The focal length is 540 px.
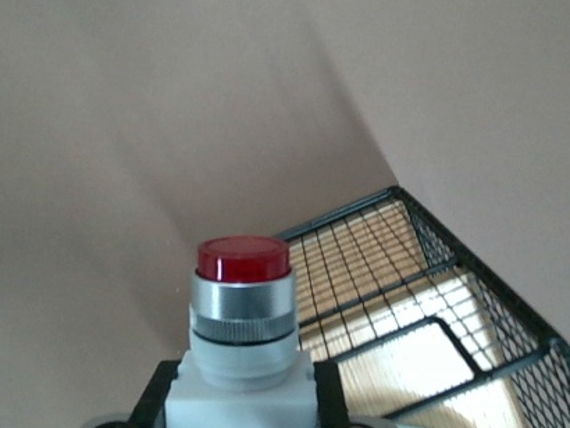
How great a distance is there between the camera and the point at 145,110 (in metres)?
0.413

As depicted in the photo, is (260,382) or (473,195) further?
(473,195)

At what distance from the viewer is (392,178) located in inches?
17.12

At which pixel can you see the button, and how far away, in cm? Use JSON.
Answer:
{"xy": [243, 348], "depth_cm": 13.1}

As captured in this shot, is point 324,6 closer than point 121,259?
Yes

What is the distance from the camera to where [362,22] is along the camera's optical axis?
0.401 meters

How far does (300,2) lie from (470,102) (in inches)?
5.98

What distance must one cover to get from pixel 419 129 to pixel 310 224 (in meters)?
0.114

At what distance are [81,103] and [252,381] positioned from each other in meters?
0.338

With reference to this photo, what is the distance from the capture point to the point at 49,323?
0.458 metres

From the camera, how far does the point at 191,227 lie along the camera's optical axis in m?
0.440

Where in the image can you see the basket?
(485, 355)

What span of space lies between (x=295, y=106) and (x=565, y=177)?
0.229 meters

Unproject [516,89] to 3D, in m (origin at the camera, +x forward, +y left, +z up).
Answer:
(0.418, -0.180, 0.097)

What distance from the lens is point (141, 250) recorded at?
0.444 m

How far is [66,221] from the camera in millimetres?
434

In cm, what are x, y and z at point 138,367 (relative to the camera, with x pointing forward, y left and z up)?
(47.3, 12.9, -13.5)

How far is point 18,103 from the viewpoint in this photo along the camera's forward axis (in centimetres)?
40.8

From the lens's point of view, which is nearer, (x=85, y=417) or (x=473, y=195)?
(x=473, y=195)
